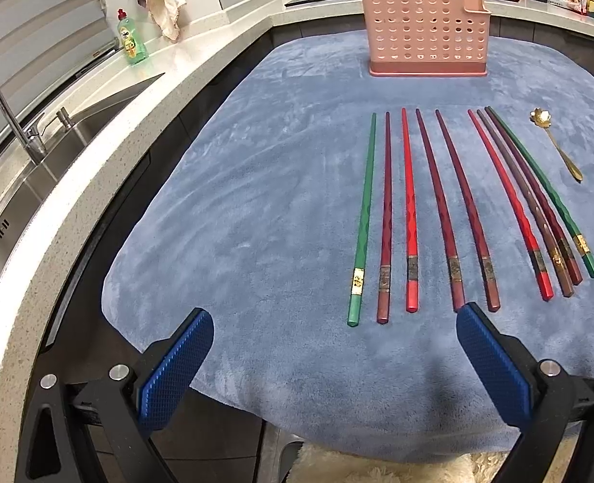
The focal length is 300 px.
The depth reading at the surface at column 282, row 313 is 201 millimeters.
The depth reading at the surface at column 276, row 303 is 206 millimeters.
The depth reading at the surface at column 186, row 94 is 425 millimeters.
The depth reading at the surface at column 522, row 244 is 177 millimeters.
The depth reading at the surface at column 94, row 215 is 287 millimeters.
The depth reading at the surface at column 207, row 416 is 536 millimeters.
